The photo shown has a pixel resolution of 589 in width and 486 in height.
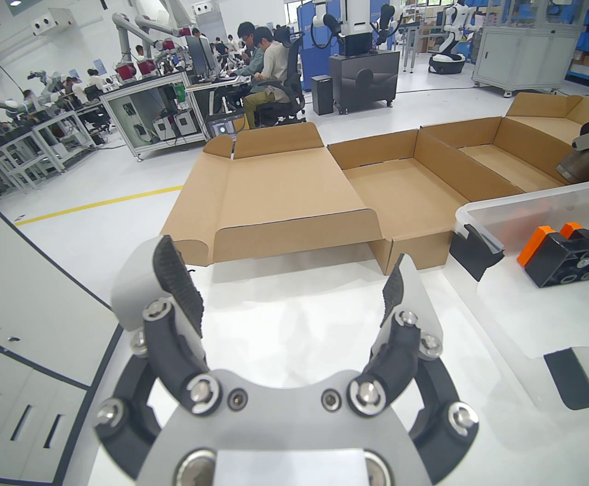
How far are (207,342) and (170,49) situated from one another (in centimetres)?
389.2

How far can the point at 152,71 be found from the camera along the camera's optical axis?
10.008ft

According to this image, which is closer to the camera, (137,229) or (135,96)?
(137,229)

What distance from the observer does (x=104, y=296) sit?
4.496ft

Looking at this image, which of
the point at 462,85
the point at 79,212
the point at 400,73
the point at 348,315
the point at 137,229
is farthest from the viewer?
the point at 400,73

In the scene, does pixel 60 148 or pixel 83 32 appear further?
pixel 83 32

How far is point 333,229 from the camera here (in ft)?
0.85

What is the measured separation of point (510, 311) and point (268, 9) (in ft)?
22.64

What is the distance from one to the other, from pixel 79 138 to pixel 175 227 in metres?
5.63

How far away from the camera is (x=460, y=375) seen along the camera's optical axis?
0.675 ft

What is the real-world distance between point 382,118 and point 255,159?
3023mm

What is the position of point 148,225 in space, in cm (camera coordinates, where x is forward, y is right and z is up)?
(183.4, -114.9, 17.0)

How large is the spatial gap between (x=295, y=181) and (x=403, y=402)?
1.077 ft

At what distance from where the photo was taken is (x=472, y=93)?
9.795ft

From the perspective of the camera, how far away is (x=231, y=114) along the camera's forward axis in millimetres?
2503

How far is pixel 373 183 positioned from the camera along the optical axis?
0.46 metres

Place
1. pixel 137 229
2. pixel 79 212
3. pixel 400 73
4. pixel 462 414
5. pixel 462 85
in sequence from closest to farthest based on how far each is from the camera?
pixel 462 414, pixel 137 229, pixel 79 212, pixel 462 85, pixel 400 73

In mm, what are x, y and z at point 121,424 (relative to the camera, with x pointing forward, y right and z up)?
(65, -52, -57)

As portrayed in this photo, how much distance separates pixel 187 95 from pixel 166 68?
0.74 metres

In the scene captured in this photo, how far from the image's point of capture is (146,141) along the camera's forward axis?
9.967ft

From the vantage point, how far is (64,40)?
4391 mm

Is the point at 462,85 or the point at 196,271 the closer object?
the point at 196,271

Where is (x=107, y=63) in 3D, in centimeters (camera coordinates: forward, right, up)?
(498.4, -438.5, 452.1)
